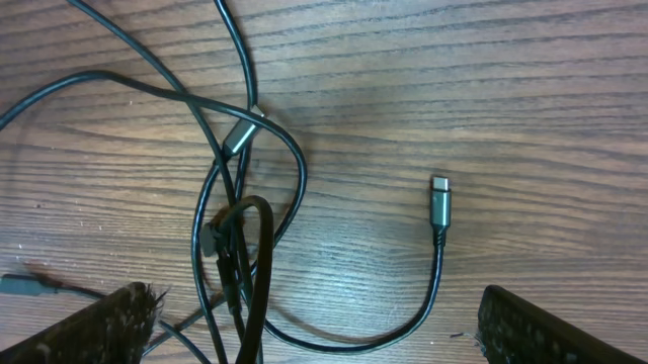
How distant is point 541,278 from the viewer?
0.193 meters

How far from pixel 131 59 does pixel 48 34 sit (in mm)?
48

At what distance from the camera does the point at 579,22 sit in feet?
0.499

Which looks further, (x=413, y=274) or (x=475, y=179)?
(x=413, y=274)

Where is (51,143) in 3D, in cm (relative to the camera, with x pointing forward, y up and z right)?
(19.8, 2.3, -16.5)

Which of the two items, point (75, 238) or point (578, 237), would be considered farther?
point (75, 238)

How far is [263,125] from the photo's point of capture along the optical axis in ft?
0.569

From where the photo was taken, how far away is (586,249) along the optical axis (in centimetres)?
18.5

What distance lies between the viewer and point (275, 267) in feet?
0.688

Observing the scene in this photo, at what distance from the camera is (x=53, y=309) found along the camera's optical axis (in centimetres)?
24.0

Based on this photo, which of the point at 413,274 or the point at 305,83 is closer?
the point at 305,83

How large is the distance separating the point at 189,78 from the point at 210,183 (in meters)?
0.060

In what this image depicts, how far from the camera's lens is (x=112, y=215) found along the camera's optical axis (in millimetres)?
210

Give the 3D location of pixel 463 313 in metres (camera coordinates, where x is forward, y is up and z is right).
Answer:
(0.206, -0.085, 0.090)

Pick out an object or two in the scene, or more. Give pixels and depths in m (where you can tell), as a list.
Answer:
- knotted strands [228,243]
- silver plug [439,203]: 0.182 m

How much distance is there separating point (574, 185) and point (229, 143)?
0.189 m

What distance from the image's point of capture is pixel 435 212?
7.27 inches

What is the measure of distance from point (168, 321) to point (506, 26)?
274 millimetres
